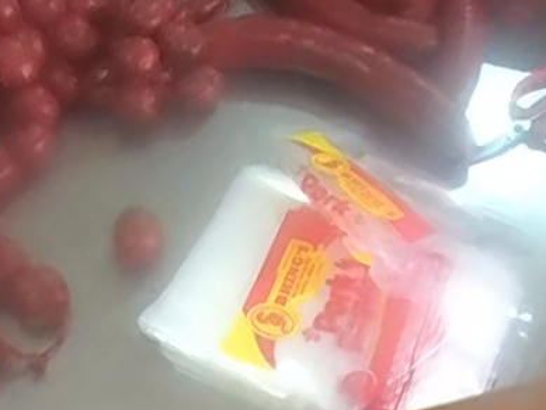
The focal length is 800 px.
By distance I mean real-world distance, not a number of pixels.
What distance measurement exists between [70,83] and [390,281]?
293 mm

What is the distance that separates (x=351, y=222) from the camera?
51.8 cm

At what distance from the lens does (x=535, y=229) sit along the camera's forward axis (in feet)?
2.269

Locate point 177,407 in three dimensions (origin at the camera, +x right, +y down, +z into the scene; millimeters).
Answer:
(-56, 120, 475)

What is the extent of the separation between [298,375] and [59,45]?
0.315 meters

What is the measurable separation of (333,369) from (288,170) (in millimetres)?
150

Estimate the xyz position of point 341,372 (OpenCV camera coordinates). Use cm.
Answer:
(4.1, 10.0, 47.6)

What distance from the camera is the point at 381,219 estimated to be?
529 millimetres

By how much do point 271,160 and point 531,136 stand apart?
0.723ft

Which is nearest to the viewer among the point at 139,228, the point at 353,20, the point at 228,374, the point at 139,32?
the point at 228,374

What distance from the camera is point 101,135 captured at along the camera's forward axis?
0.629 m

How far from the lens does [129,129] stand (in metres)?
0.625

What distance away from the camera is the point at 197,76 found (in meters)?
0.613

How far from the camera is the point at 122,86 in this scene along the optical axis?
0.611 m

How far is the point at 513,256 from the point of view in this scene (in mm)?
555

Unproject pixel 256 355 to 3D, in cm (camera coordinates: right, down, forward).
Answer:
(-1.0, 8.9, 47.6)

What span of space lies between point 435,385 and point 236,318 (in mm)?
127

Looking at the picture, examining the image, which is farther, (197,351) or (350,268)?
(350,268)

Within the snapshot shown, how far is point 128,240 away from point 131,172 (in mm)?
103

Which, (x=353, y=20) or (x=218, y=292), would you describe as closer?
(x=218, y=292)

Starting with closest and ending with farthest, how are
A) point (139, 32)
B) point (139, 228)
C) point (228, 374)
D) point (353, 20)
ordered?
point (228, 374) < point (139, 228) < point (139, 32) < point (353, 20)

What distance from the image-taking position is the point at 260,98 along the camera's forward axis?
665 mm

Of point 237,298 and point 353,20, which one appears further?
point 353,20
